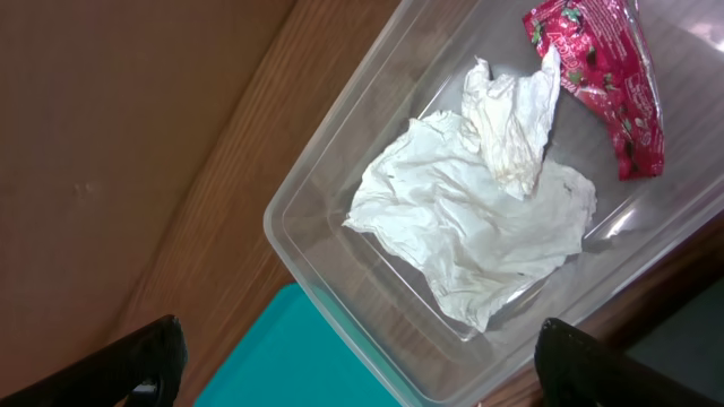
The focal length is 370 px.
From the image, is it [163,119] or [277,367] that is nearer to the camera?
[163,119]

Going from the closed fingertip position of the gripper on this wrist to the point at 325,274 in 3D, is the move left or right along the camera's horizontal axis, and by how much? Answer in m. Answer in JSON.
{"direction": "left", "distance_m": 0.029}

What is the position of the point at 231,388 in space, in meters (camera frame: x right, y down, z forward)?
(-0.160, 0.234, 0.456)

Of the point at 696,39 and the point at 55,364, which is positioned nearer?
the point at 696,39

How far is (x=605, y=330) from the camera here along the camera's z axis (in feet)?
0.85

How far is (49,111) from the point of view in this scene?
0.30 meters

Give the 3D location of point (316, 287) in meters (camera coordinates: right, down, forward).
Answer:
(-0.031, 0.062, 0.262)

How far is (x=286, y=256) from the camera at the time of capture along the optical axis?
0.890 ft

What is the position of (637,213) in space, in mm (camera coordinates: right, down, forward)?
(189, 8, 247)

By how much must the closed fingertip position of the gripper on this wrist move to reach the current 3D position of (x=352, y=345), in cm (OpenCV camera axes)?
(-0.4, 6.1, 14.8)

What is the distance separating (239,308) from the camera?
0.45m

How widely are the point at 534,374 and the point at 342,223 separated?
20.4 centimetres

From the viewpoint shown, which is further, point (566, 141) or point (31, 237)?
point (31, 237)

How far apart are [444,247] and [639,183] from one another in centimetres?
13.9

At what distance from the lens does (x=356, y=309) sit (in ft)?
1.18

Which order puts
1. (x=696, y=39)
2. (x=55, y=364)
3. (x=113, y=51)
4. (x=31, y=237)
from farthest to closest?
(x=55, y=364) > (x=31, y=237) > (x=113, y=51) > (x=696, y=39)

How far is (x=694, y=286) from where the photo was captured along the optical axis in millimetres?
236

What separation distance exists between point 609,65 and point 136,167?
0.45 metres

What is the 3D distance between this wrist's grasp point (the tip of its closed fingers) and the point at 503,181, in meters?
0.20

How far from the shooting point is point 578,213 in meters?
0.25

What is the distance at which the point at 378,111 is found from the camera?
326mm

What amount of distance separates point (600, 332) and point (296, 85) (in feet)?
1.16

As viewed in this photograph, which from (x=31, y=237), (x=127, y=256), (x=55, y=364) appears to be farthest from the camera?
(x=55, y=364)

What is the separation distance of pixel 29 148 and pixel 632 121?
46.4 cm

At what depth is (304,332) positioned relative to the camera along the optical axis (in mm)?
395

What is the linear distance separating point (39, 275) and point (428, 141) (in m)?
0.46

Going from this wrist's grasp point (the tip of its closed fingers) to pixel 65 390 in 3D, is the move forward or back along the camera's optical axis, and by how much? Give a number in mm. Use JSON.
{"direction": "back", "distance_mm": 36}
